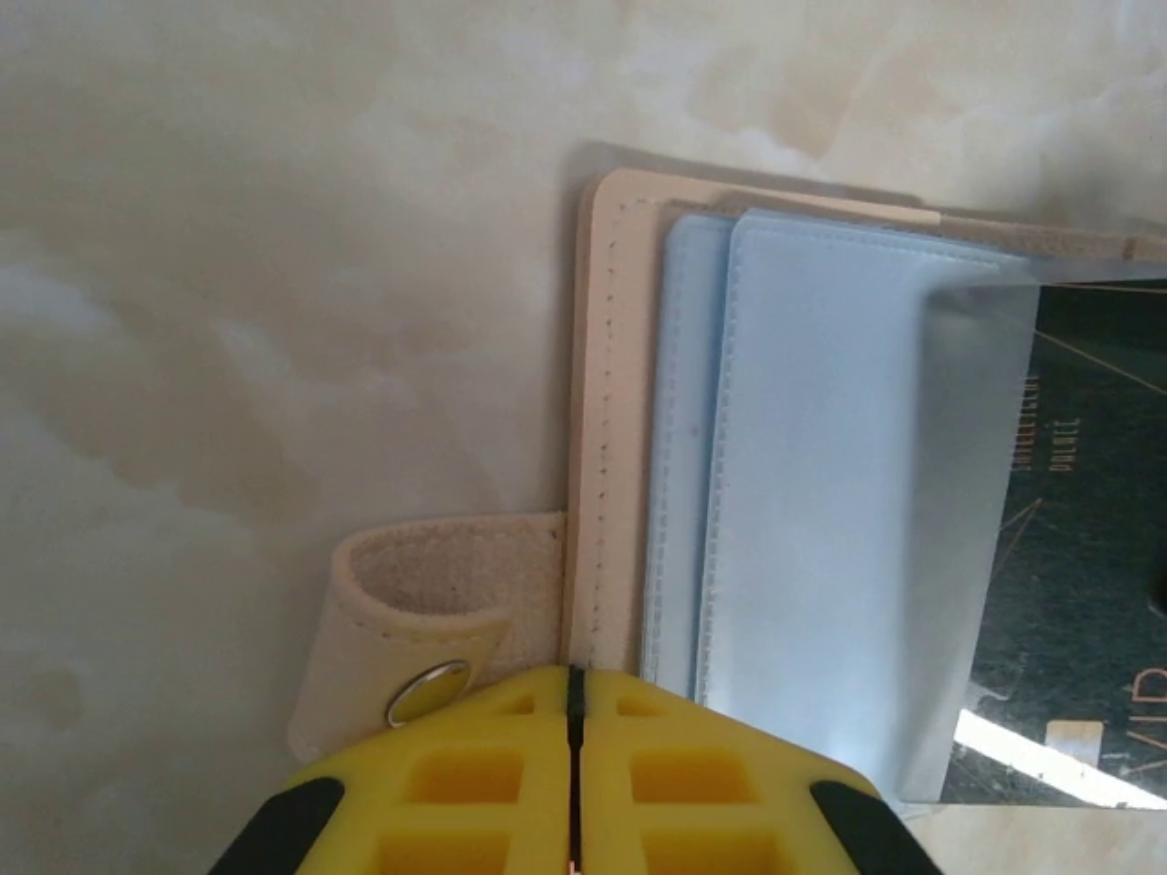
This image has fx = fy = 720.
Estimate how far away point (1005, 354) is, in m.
0.104
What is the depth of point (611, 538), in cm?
9.1
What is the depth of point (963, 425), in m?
0.105
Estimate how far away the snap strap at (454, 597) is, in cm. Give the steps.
True span ≈ 3.2 cm
Endpoints: (308, 658), (563, 553)
Span in pixels = √((563 - 308)² + (658 - 553)²) = 276 px
Depth = focal length · true span / span in pixels = 720 · 3.2 / 276 = 8.3 cm
